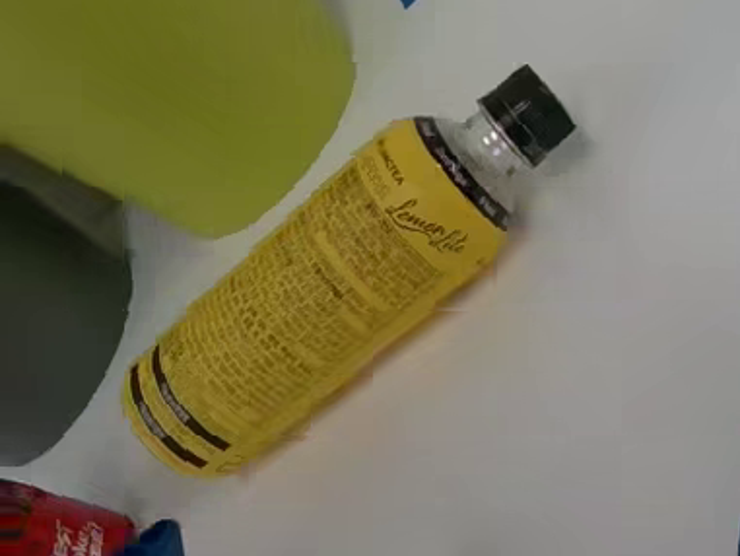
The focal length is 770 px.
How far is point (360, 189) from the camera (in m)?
0.266
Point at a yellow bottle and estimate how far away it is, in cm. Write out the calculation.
Location: (323, 298)
Opposite edges: (153, 453), (550, 93)
Size in pixels = sqrt((550 - 153)^2 + (453 - 93)^2) = 536 px
Physical size: about 20.4 cm
Depth = focal length * physical size / size in pixels = 770 * 20.4 / 536 = 29.3 cm
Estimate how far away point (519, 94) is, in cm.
26.7
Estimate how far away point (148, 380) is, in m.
0.297
